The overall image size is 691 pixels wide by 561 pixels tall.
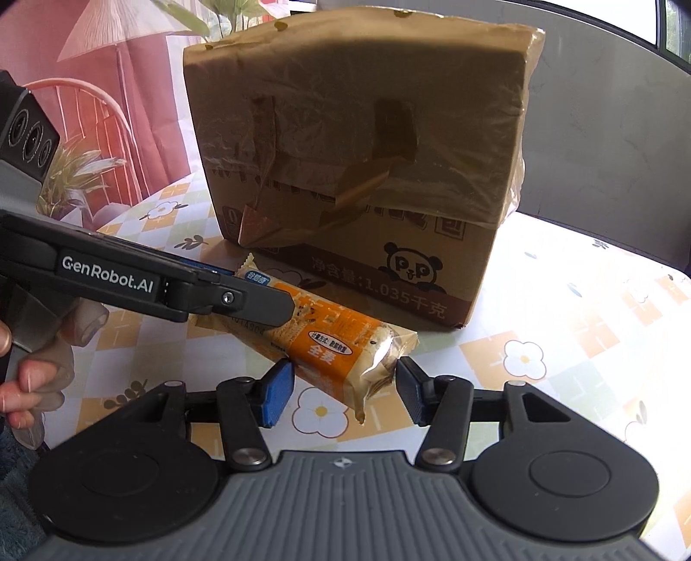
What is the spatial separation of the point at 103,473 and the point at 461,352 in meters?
0.24

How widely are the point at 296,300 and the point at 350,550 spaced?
123 millimetres

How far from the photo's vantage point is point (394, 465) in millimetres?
54

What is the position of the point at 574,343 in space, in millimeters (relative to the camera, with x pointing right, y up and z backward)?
(208, -52, -231)

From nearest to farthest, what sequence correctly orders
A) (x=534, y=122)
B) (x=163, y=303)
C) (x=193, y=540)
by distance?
1. (x=193, y=540)
2. (x=163, y=303)
3. (x=534, y=122)

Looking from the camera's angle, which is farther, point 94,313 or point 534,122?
point 534,122

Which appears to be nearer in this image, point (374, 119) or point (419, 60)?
point (419, 60)

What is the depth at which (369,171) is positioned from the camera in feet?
0.58

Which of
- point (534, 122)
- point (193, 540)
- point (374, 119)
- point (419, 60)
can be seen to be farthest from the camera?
point (534, 122)

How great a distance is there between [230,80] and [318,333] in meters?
0.22

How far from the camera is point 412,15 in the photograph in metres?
0.12

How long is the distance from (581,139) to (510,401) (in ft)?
4.98

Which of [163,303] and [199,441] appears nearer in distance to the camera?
[163,303]

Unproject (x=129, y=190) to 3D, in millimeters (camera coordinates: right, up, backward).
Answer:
(-405, 182, -499)

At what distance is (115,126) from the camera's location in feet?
1.36

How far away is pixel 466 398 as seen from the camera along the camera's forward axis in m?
0.08

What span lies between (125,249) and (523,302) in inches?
12.12

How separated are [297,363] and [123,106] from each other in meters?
0.58

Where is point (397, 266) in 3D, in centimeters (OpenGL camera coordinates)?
(4.3, 1.4, -24.8)

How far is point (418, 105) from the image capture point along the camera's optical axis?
0.520ft

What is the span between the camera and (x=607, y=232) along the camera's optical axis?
1192mm

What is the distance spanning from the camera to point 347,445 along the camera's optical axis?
19.0 cm

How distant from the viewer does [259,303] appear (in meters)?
0.13
